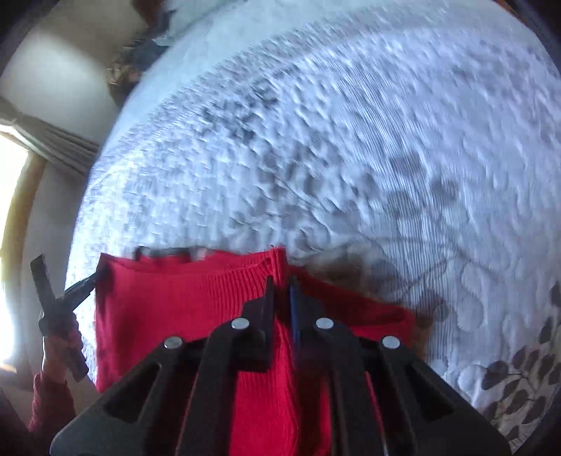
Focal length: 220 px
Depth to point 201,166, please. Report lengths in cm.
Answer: 27.3cm.
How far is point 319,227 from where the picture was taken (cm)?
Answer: 16.1cm.
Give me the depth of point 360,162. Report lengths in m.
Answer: 0.156m.
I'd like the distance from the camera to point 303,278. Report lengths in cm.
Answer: 14.5cm.
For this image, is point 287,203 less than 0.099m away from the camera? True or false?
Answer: False.
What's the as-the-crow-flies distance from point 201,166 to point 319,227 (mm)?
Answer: 198mm.
